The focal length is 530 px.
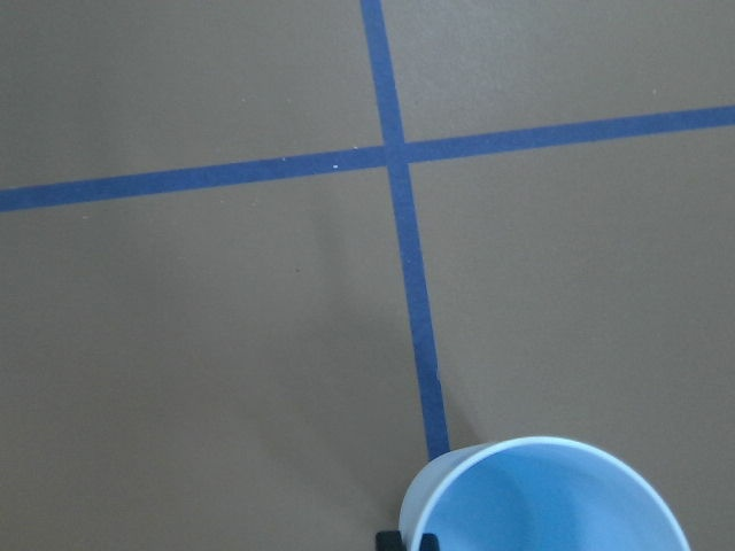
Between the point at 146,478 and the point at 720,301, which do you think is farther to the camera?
the point at 720,301

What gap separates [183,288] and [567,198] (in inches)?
7.24

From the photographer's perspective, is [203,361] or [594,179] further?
[594,179]

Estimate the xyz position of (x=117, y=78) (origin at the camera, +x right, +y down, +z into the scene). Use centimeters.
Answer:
(-11.6, -9.2, 24.6)

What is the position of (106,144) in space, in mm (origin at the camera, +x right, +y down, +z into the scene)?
(-119, -61, 243)

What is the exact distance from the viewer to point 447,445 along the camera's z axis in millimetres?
241

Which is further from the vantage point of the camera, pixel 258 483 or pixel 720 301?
pixel 720 301

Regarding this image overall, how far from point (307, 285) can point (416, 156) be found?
0.262 ft

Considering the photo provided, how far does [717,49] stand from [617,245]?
116 millimetres

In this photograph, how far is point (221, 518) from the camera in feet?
0.752

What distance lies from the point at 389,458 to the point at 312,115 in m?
0.161

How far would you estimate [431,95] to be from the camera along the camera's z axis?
25.6 centimetres

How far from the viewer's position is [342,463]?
235mm

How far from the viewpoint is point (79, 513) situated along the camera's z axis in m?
0.226

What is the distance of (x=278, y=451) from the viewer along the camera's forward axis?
23.4cm

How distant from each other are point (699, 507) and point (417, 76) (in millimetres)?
242

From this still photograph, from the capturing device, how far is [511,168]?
0.255 metres

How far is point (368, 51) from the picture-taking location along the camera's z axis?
0.256 meters

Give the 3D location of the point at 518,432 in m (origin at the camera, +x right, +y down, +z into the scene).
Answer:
(0.069, 0.071, 0.244)

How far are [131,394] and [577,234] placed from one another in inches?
8.49

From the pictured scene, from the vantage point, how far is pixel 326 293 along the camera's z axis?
0.243m
